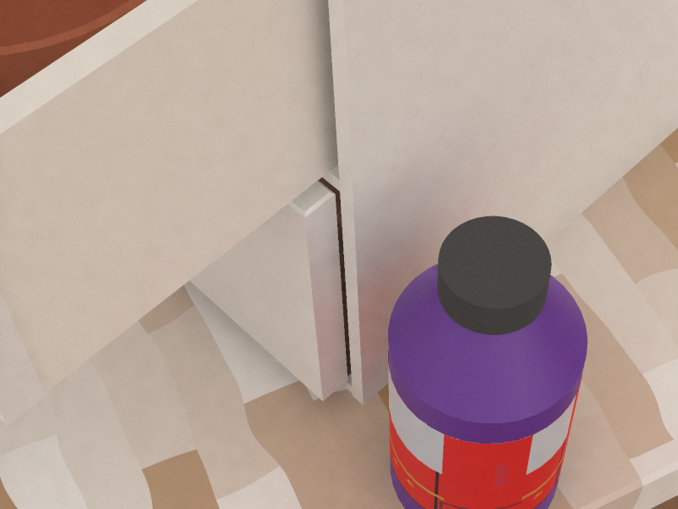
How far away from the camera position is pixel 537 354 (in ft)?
1.19

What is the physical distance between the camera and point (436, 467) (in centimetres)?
39.9

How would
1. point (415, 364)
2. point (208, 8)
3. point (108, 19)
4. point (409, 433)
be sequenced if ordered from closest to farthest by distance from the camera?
point (208, 8), point (108, 19), point (415, 364), point (409, 433)

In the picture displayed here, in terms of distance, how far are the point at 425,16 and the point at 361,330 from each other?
0.408 feet

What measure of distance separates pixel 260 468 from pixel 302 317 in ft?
0.21

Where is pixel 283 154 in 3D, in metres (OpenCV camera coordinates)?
(-0.015, -0.026, 0.350)

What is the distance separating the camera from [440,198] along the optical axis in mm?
412

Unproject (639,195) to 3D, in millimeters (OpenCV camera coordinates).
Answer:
(117, -23, 517)

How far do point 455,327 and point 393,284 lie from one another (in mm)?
67

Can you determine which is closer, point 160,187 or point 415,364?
point 160,187

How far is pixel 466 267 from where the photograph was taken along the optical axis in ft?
1.16

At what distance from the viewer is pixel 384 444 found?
460 mm

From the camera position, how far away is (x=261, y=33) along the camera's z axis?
0.31 metres

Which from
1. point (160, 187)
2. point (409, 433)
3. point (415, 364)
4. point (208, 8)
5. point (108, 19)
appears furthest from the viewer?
point (409, 433)

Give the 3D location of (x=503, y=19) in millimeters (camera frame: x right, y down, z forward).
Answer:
(46, -66, 371)

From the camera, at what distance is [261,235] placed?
0.41m

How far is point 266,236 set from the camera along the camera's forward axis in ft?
1.33

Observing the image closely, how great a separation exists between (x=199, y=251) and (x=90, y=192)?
0.05m

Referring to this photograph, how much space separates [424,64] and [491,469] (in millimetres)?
122

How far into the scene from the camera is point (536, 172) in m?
0.46

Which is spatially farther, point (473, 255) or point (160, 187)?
point (473, 255)

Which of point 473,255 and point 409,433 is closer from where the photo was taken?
point 473,255

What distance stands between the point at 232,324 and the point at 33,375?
0.17 meters
